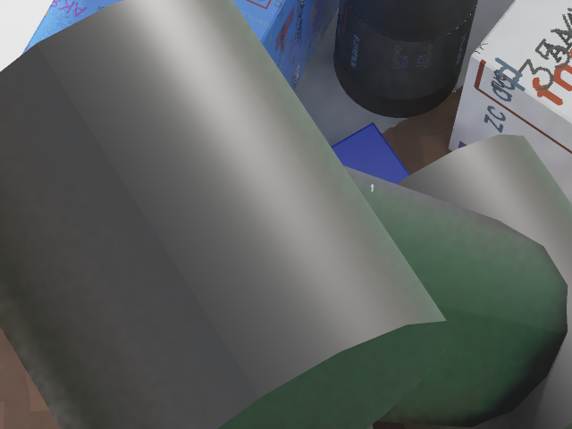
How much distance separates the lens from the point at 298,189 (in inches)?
15.76

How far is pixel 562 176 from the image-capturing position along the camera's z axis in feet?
2.461

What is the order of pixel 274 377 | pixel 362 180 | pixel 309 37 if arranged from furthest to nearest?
pixel 309 37 → pixel 362 180 → pixel 274 377

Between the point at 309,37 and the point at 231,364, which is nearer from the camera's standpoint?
the point at 231,364

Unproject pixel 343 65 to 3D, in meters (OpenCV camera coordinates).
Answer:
(0.019, -0.049, 0.783)

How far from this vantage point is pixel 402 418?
0.518m

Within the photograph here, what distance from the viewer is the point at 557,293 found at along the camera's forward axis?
0.567m

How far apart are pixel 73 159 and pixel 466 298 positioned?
126 mm

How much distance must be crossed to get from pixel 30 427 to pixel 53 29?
0.134m

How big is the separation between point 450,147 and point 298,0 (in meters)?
0.090

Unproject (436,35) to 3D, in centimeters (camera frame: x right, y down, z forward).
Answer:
(4.7, -5.6, 73.8)

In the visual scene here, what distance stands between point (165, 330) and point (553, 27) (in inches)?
14.24

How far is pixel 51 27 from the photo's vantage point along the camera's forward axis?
70.0 centimetres

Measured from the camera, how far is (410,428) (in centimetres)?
59.3

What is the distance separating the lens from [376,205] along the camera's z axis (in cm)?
45.9

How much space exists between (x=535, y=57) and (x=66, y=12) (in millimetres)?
143

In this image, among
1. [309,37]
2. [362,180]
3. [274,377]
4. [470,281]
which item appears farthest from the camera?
[309,37]

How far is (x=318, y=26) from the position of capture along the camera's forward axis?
78.6cm

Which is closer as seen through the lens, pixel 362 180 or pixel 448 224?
pixel 362 180

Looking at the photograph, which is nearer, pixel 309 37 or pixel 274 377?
pixel 274 377

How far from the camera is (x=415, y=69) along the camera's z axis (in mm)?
759

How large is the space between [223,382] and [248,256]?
0.071ft

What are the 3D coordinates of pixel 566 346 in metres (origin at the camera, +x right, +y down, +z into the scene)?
(0.067, 0.032, 0.569)
